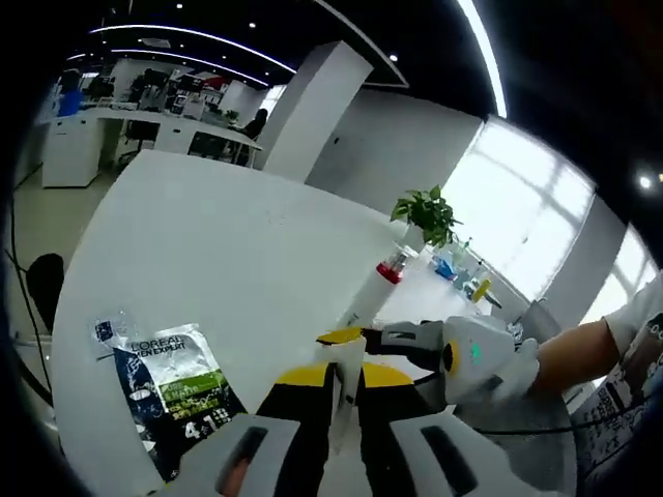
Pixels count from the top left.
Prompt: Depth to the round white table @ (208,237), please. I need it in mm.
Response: The round white table @ (208,237) sits about 362 millimeters away.

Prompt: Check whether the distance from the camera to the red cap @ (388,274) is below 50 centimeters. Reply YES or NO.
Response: YES

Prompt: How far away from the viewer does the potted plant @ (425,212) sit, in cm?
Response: It's 108.9 centimeters away.

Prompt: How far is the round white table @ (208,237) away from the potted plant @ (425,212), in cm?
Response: It's about 103.3 centimeters.

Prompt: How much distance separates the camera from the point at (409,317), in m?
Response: The depth is 0.500 meters.

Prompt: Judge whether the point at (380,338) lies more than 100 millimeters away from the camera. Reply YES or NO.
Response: YES

